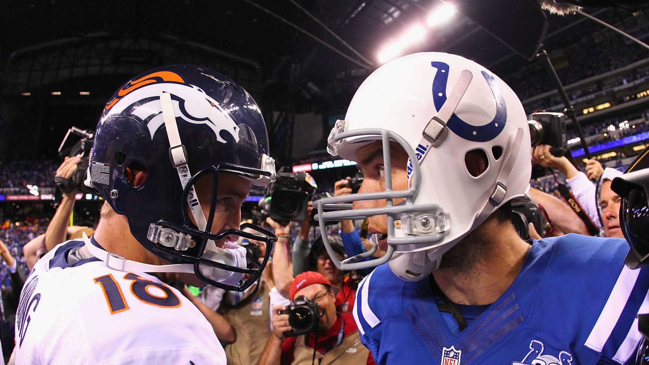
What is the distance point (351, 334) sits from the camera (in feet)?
9.07

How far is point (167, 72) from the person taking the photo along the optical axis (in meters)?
1.40

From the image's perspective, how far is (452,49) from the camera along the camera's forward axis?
3.97 metres

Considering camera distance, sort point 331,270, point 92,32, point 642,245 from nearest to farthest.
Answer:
point 642,245
point 331,270
point 92,32

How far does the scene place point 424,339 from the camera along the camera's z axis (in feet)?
4.36

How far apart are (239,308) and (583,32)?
14.6m

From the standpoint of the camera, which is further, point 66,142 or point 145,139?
point 66,142

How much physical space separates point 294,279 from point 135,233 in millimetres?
1857

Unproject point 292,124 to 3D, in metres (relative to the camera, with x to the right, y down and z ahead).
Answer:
(-1.46, -2.65, 18.37)

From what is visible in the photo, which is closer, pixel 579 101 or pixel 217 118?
pixel 217 118

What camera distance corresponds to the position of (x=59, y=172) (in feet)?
8.58

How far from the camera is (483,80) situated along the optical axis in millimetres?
1327

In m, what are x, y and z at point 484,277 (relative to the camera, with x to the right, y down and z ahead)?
(0.52, 0.31, 1.31)

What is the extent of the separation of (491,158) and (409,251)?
397 millimetres

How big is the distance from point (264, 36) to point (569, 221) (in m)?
13.8

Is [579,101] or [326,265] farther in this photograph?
[579,101]

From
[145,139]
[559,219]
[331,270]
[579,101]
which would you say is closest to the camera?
[145,139]

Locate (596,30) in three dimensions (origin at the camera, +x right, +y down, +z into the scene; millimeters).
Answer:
(7825, -4379, 11662)

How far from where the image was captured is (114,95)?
1442mm

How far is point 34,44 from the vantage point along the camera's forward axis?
18103 mm

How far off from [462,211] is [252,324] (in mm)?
2503

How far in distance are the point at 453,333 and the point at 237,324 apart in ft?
7.75

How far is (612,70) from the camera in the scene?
2013cm
